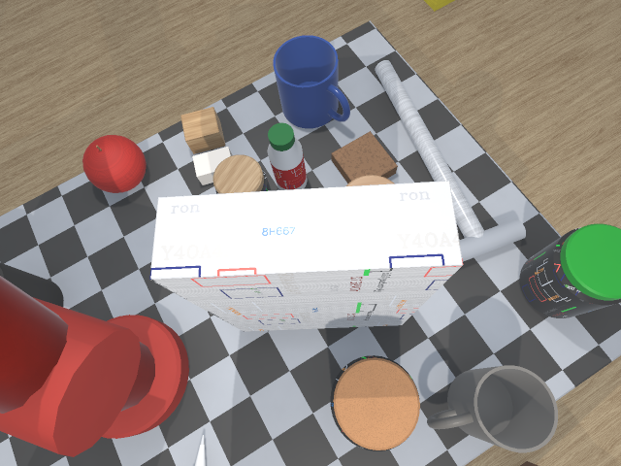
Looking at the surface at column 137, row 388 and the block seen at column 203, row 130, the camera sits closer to the surface at column 137, row 388.
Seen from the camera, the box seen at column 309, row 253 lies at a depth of 26.5 centimeters.
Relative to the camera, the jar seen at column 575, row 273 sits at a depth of 41.1 centimeters.
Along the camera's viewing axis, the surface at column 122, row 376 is 37.6 centimeters out.
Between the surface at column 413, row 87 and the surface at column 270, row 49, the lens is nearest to the surface at column 413, row 87.
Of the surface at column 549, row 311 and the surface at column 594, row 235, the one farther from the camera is the surface at column 549, row 311.
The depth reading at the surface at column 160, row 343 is 49.4 centimeters.
